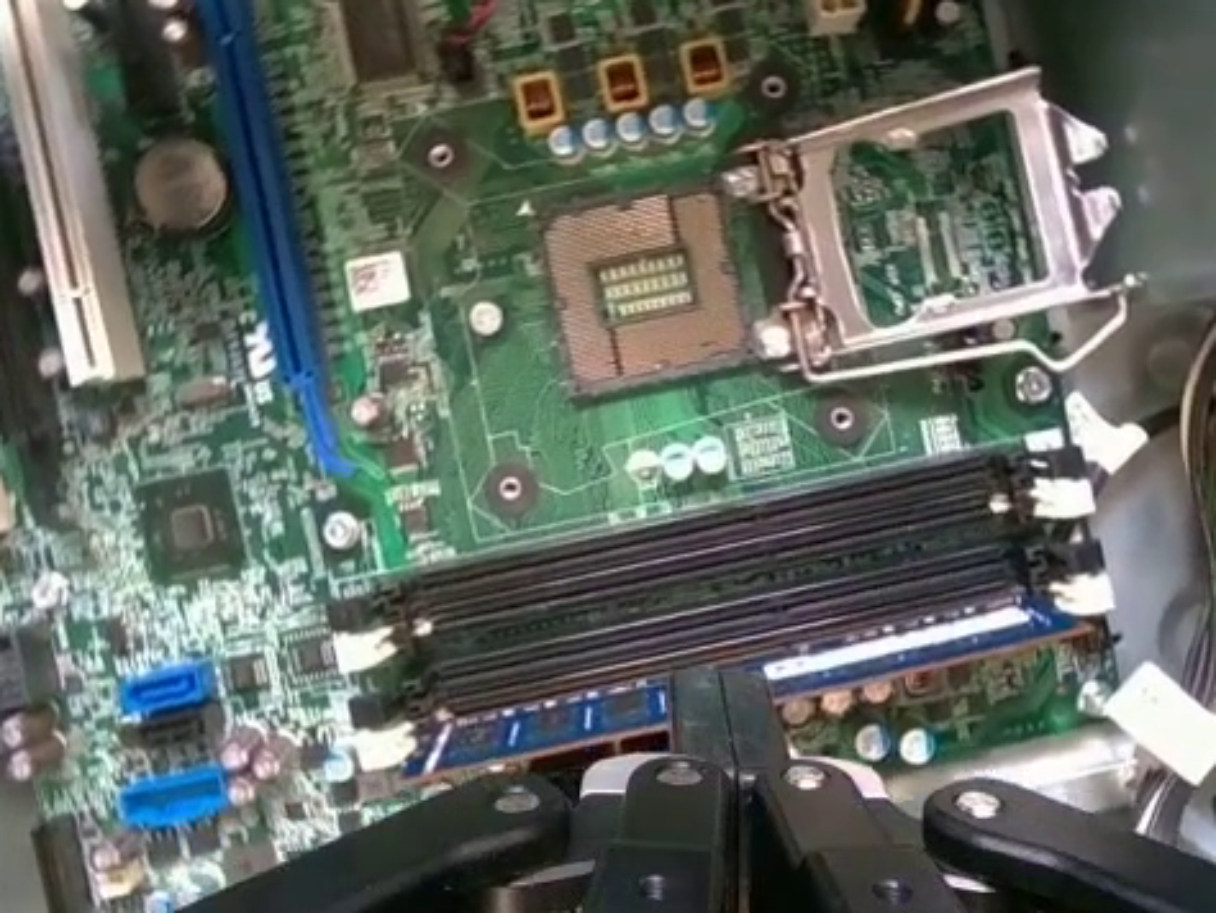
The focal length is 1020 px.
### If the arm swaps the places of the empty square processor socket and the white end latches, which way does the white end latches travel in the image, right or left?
left

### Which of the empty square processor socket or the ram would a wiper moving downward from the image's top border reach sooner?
the empty square processor socket

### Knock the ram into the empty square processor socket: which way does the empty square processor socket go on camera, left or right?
left

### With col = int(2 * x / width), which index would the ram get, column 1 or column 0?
column 1

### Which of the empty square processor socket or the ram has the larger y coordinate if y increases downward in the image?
the ram

